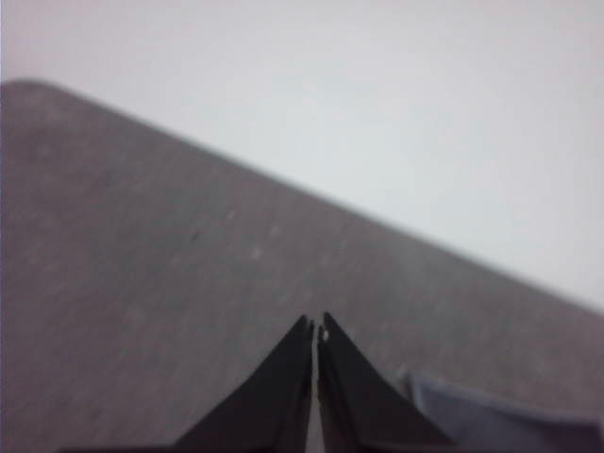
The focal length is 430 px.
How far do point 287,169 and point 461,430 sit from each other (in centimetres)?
48.7

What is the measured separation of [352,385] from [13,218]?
1.445ft

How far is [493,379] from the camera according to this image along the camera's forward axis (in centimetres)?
53.7

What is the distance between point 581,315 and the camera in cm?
86.2

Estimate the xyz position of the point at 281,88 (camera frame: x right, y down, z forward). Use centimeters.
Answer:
(-5.2, -22.1, 69.0)

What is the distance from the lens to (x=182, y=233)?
1.672 ft

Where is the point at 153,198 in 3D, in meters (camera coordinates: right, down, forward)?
(-0.203, -0.035, 0.543)

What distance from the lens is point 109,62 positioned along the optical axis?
2.213 ft

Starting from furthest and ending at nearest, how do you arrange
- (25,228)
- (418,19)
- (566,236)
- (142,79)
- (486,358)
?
(566,236), (142,79), (418,19), (486,358), (25,228)

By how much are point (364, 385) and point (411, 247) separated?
2.333 feet

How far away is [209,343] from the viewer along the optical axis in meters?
0.389

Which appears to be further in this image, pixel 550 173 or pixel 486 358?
pixel 550 173

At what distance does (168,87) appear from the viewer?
0.692 metres

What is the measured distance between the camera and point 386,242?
2.455 feet

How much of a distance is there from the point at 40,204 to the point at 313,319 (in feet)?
1.023

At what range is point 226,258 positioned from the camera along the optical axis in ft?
1.665

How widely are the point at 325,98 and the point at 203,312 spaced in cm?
42.2

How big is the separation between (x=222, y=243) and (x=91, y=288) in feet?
0.557

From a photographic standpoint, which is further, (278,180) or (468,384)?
(278,180)

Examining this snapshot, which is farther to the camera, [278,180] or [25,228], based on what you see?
[278,180]

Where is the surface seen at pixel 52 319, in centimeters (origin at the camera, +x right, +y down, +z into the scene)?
(-20.7, 7.4, 34.1)

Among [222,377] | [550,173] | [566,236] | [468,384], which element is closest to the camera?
[222,377]

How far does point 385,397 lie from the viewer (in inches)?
3.20
